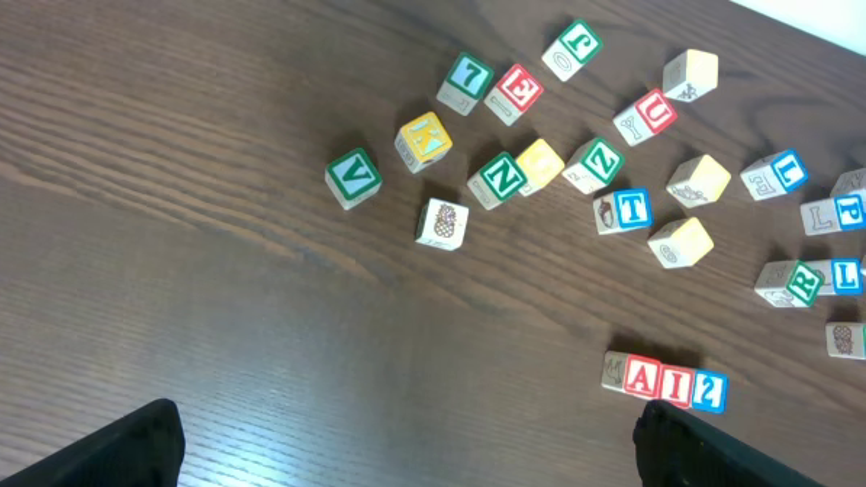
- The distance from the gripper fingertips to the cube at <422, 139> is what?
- 0.280 metres
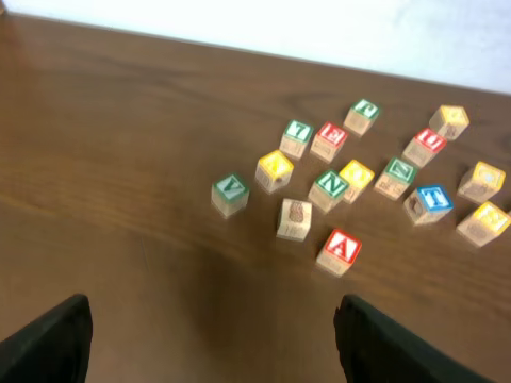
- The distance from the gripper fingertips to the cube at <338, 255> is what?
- 0.268 metres
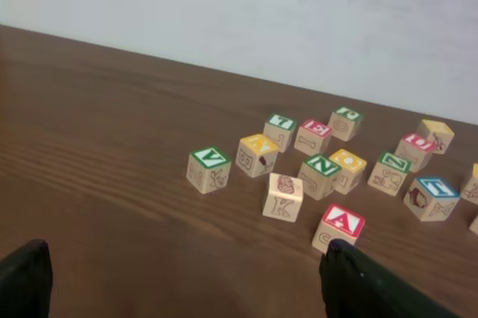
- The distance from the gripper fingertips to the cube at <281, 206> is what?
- 0.260 metres
